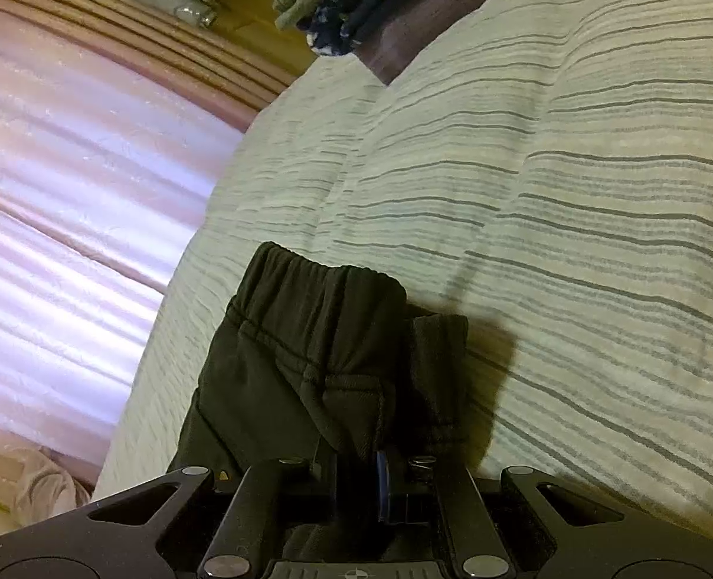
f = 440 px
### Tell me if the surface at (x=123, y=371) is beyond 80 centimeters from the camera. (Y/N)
Y

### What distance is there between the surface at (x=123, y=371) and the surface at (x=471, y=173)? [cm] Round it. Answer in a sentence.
A string stretched from the surface at (x=123, y=371) to the surface at (x=471, y=173) would measure 200 centimeters.

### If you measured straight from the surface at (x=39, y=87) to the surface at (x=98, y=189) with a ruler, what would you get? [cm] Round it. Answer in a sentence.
The vector from the surface at (x=39, y=87) to the surface at (x=98, y=189) has a length of 62 centimeters.

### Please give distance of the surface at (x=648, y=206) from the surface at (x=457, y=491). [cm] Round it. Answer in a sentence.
The real-world distance between the surface at (x=648, y=206) and the surface at (x=457, y=491) is approximately 12 centimeters.

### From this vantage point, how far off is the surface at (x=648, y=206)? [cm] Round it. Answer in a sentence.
The range from the camera to the surface at (x=648, y=206) is 13 centimeters.

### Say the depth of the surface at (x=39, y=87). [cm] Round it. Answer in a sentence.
The surface at (x=39, y=87) appears at a camera distance of 148 centimeters.

